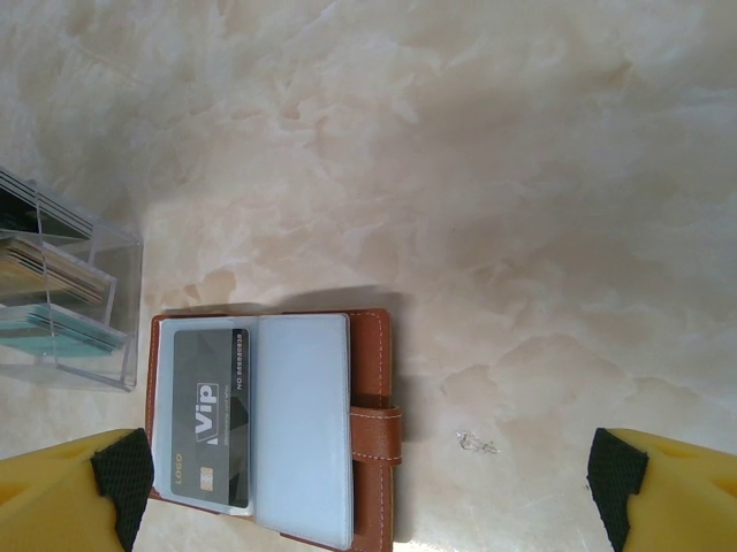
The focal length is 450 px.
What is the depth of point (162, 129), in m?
0.293
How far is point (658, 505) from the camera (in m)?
0.073
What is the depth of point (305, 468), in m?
0.192
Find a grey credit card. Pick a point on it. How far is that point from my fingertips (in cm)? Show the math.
Where the fingertips would meet: pixel (371, 451), depth ≈ 9.3 cm
Grey credit card: pixel (211, 357), depth ≈ 23.2 cm
Forward = object depth − fingertip depth = 23.2 − 9.3 = 13.9 cm
Right of the fingertips ≈ -8.2 cm
Down from the fingertips ≈ 0.4 cm
Straight-line distance = √(forward² + right² + down²) = √(13.9² + (-8.2)² + 0.4²) = 16.1 cm
